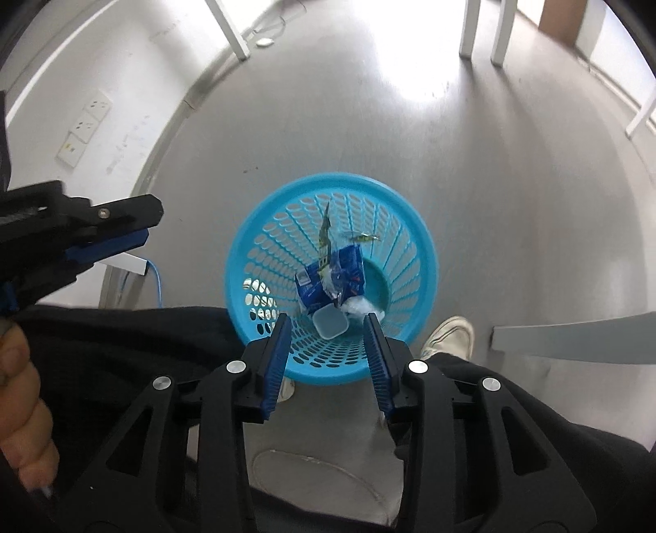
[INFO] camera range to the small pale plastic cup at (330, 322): 45.1 centimetres
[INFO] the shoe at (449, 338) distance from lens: 40.4 centimetres
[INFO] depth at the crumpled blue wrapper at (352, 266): 44.3 centimetres
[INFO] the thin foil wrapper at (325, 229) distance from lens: 40.1 centimetres
